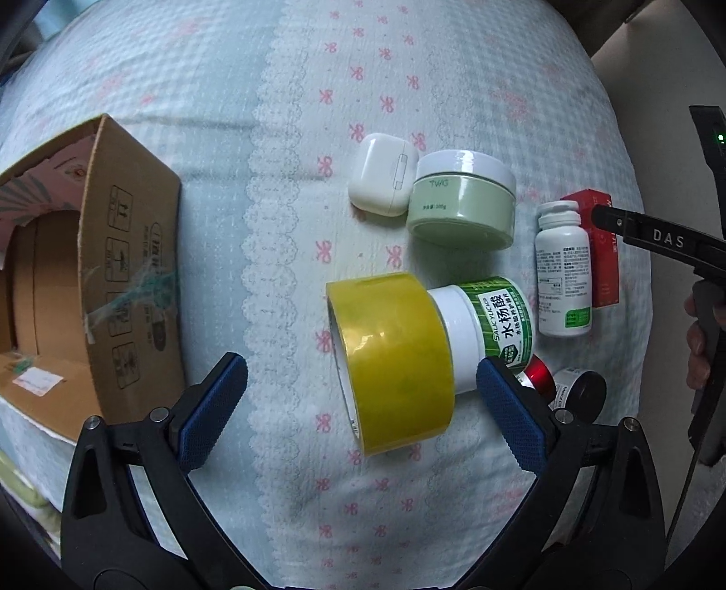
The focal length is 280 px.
Distance of pixel (293, 321) from camera < 70 millimetres?
=> no
Please determine whether pixel (315, 362) is closer to the camera than pixel (153, 346).
=> no
what is distance of pixel (509, 319) to the camera
No need to be exact.
=> Its depth is about 138 millimetres.
What depth does the camera see pixel (166, 464) at? No need to be exact.
=> Estimated at 45 millimetres.
